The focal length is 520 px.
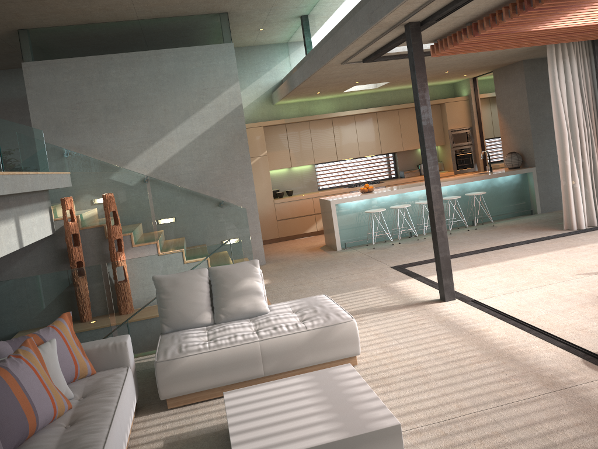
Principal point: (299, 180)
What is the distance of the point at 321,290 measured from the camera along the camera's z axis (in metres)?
6.64

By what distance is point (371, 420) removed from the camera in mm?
2840

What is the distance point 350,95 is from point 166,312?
27.2ft

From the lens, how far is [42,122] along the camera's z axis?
26.5 ft

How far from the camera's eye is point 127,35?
833 cm

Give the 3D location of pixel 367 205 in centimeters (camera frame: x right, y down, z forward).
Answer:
(124, 44, 938)

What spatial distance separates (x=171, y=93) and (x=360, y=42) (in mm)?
3729

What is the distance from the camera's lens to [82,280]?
4.99 metres

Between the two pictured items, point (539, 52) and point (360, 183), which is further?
point (360, 183)

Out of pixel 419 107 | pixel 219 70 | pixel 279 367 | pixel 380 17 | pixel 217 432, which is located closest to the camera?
pixel 217 432

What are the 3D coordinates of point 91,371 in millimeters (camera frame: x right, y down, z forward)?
(-1471, 1351, 3667)

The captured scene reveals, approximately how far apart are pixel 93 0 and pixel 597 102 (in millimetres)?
7702

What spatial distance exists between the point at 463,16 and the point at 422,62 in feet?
2.17

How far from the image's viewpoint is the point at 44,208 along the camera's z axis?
6.50 metres

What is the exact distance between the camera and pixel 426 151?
539 cm

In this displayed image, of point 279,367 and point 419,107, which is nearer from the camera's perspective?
point 279,367

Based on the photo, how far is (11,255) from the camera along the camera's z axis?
672 cm

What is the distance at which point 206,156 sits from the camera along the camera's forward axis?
8.60 metres

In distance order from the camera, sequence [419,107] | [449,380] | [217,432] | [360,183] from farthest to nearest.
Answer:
[360,183] > [419,107] > [449,380] > [217,432]

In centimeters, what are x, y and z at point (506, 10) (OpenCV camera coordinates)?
(203, -166, 505)

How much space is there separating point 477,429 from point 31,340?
276cm

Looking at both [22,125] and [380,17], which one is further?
[22,125]

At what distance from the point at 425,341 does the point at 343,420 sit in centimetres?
181
